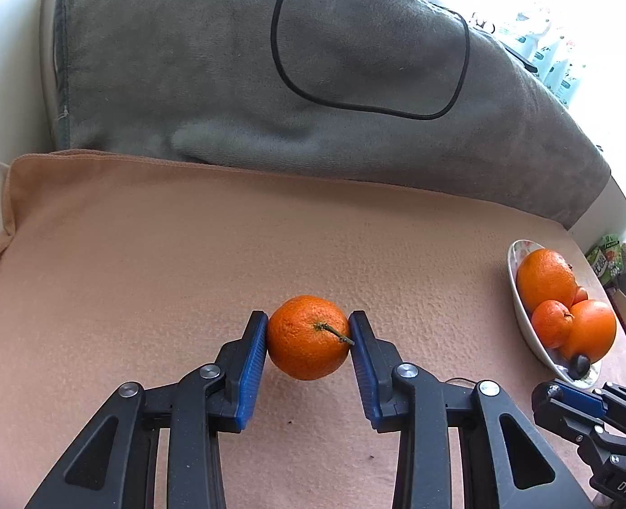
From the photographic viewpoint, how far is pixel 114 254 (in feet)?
0.485

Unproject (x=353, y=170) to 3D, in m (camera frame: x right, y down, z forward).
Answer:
(0.034, -0.070, 0.224)

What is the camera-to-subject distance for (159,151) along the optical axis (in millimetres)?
195

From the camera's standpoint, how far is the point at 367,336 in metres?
0.100

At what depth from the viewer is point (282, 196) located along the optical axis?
22.1 centimetres

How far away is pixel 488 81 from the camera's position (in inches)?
7.01

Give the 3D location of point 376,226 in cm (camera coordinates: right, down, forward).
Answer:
(5.4, -2.4, 22.9)

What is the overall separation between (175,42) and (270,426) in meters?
0.248

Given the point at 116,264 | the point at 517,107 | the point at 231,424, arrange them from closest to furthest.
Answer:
1. the point at 231,424
2. the point at 116,264
3. the point at 517,107

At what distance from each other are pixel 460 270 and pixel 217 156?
0.230 meters

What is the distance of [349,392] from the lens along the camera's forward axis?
0.138 meters

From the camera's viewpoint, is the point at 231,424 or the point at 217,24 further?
the point at 217,24

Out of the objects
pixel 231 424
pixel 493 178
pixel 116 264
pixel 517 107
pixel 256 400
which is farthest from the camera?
pixel 493 178

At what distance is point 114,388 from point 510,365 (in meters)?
0.268

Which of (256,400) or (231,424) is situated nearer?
(231,424)

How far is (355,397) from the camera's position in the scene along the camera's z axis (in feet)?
0.448

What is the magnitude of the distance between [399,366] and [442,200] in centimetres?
24.0

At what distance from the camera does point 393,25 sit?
14.0 centimetres

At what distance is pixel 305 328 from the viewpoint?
10.6 centimetres

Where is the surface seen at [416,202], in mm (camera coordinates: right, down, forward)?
(103, -51, 259)

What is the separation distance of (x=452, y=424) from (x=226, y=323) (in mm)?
121

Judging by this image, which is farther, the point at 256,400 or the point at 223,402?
the point at 256,400

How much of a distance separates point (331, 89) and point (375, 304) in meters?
0.156
